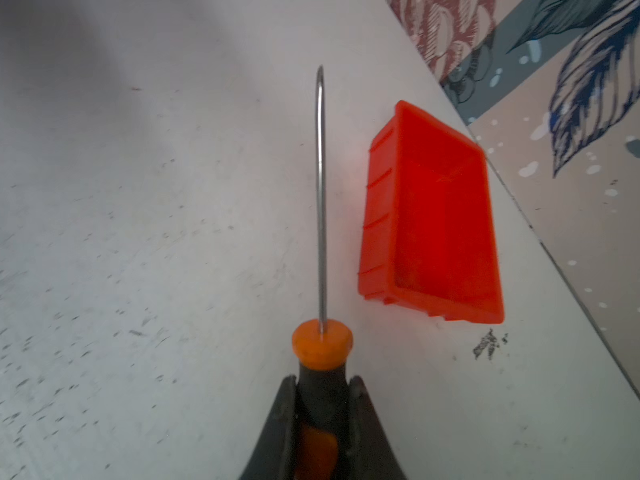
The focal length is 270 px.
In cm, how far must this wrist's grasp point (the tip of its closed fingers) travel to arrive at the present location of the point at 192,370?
13.8

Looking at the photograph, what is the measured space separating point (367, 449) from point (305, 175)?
242mm

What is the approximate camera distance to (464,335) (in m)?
0.307

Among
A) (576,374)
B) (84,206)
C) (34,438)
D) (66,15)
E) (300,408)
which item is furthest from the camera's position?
(576,374)

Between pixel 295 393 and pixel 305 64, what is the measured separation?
34.3cm

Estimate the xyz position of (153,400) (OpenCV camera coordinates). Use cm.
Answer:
(-10.9, 9.9, 18.0)

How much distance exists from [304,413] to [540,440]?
38.2 cm

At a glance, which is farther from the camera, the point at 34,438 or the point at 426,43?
the point at 426,43

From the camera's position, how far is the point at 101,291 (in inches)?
7.24

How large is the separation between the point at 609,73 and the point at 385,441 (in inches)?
19.89

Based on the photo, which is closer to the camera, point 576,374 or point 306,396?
point 306,396

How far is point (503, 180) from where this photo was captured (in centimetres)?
46.2

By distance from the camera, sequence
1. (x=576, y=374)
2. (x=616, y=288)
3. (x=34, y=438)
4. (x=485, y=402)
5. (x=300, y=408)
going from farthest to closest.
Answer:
(x=616, y=288) → (x=576, y=374) → (x=485, y=402) → (x=34, y=438) → (x=300, y=408)

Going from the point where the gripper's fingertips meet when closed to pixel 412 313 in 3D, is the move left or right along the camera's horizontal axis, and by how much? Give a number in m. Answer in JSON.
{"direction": "right", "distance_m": 0.098}

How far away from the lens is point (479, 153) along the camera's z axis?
1.050ft

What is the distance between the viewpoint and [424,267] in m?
0.306

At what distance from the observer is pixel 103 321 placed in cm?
18.0

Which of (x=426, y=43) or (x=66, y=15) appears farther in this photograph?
(x=426, y=43)

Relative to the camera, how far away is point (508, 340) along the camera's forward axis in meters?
0.334

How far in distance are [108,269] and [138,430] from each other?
10.0 cm

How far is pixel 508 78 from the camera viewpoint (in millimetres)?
407

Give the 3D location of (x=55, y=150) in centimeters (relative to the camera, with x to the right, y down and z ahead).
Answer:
(-19.1, -6.1, 19.5)

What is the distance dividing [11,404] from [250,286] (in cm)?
14.5

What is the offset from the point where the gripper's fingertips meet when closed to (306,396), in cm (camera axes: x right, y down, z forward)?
(-0.4, -0.5, -1.3)

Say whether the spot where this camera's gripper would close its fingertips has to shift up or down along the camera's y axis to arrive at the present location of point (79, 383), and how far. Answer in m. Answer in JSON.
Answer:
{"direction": "down", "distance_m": 0.033}

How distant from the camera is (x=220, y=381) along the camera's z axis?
0.651 feet

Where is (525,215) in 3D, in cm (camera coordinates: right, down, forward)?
(35.6, -4.1, 46.1)
